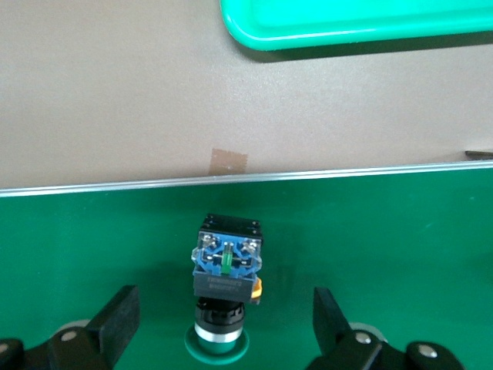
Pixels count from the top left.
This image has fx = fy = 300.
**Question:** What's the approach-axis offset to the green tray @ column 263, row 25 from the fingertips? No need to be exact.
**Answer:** 8 cm

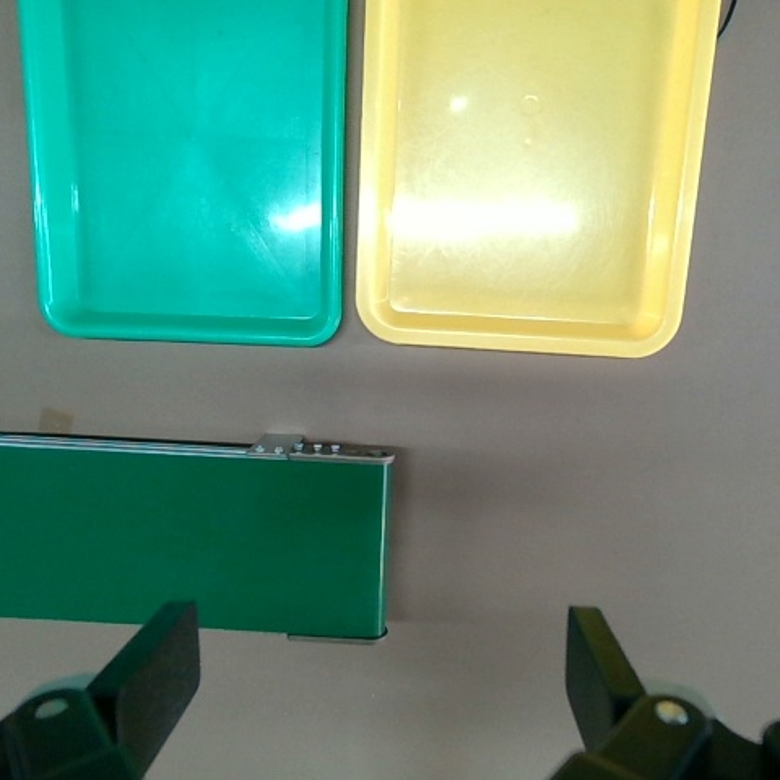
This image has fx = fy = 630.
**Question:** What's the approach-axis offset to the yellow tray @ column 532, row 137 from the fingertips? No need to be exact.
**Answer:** 37 cm

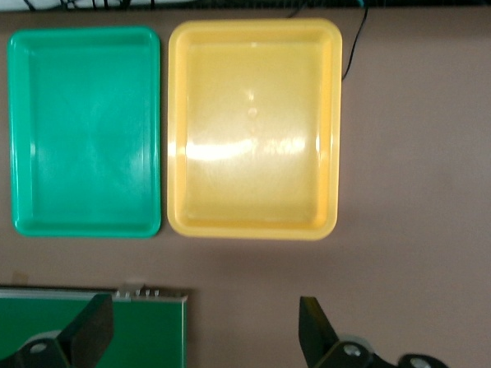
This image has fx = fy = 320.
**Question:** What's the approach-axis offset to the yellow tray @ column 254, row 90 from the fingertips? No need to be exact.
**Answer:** 37 cm

